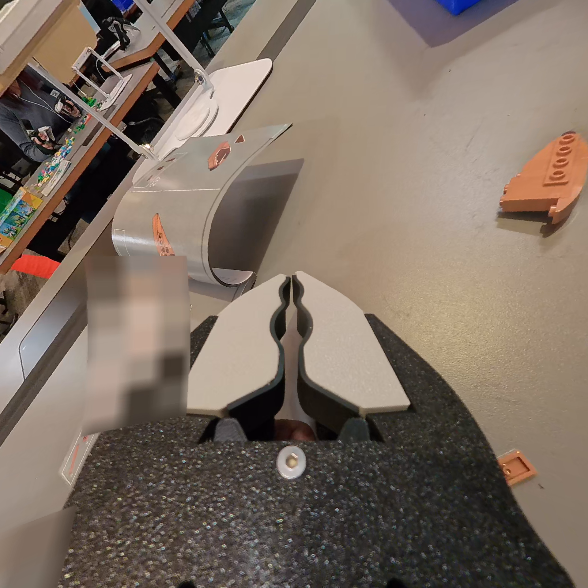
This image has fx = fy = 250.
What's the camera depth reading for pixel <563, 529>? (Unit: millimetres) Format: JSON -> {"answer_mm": 85}
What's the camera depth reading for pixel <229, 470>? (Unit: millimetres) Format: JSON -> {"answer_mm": 48}
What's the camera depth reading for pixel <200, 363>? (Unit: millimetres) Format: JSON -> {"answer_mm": 76}
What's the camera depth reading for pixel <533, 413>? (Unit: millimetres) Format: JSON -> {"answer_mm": 99}
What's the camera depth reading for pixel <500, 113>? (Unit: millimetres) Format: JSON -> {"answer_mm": 153}
